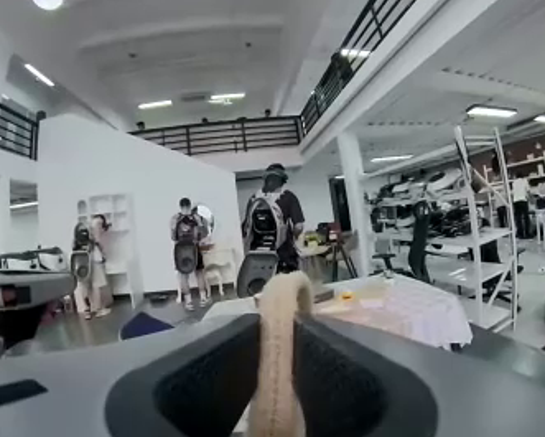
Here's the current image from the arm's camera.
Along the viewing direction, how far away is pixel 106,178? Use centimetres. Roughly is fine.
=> ~400 cm
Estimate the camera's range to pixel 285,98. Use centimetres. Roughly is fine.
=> ~740 cm
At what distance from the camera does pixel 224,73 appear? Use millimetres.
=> ~7148 mm
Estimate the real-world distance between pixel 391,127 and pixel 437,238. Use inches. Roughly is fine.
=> ~114 in
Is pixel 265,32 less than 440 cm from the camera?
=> No
